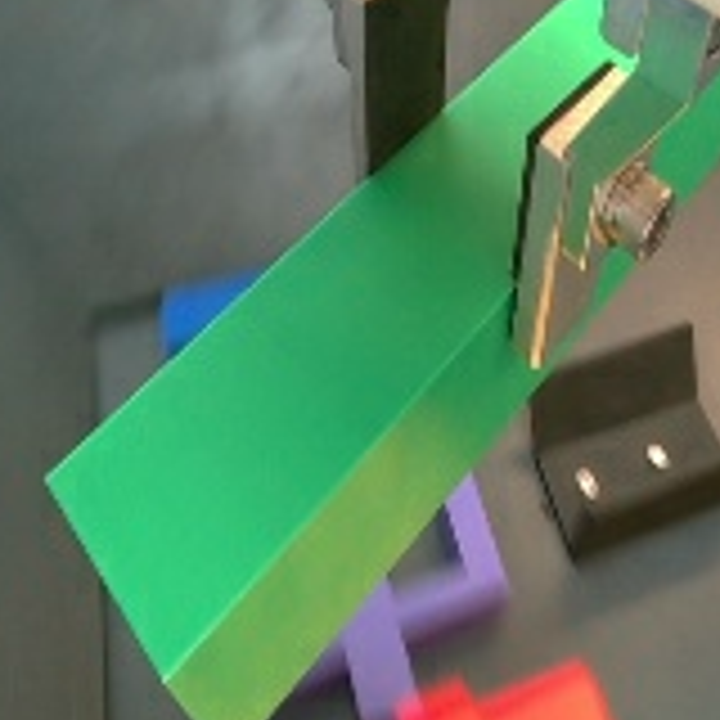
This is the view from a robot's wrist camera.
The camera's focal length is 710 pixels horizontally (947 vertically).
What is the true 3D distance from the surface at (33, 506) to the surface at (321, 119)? 278mm.
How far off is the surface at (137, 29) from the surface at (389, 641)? 362mm.
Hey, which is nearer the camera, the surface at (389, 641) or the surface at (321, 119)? The surface at (389, 641).
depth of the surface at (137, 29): 512mm.
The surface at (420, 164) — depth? 164mm.
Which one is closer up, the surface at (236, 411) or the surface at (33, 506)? The surface at (236, 411).
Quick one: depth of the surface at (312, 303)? 148mm.
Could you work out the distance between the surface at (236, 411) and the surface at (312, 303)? 24mm.
